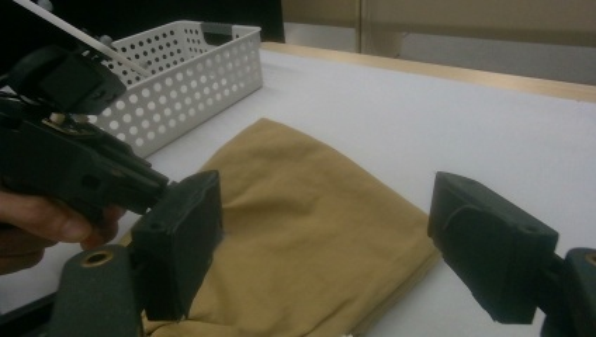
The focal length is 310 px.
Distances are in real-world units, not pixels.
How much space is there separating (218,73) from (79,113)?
0.236 metres

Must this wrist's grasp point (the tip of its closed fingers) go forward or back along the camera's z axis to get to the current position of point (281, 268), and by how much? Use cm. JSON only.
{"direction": "forward", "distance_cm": 10.5}

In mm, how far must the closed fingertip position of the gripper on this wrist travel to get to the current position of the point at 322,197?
139

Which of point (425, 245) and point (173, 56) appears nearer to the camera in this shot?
point (425, 245)

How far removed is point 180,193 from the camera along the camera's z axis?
0.083m

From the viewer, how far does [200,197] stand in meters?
0.081

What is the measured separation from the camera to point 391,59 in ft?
1.811

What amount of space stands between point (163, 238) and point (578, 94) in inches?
20.55

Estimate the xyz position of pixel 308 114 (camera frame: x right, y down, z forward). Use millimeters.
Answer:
(15, -71, 393)

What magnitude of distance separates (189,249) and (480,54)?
6.997ft

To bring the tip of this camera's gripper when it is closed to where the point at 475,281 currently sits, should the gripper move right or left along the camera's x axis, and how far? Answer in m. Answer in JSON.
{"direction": "right", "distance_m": 0.034}

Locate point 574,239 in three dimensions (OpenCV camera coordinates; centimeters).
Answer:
(19.7, 5.0, 21.5)

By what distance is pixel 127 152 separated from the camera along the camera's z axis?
0.211m

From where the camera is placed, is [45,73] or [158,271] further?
[45,73]

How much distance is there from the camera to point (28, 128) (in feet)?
0.481

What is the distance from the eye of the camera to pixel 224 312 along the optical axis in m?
0.198

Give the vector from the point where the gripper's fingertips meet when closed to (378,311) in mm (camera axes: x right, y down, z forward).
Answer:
(42, 80, 76)

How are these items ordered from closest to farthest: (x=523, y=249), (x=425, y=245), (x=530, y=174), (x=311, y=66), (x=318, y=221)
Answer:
(x=523, y=249)
(x=425, y=245)
(x=318, y=221)
(x=530, y=174)
(x=311, y=66)

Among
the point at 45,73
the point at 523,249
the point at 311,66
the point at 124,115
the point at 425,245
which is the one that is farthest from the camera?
the point at 311,66

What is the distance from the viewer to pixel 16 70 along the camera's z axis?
6.03 inches

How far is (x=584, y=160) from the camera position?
0.273 m

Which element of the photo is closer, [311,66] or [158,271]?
[158,271]

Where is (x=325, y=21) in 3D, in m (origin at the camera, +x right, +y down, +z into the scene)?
(0.167, -0.864, 1.775)

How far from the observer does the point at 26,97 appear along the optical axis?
0.525ft

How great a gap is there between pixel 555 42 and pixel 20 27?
1.733 metres

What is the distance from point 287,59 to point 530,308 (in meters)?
0.538

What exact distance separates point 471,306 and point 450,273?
2.4cm
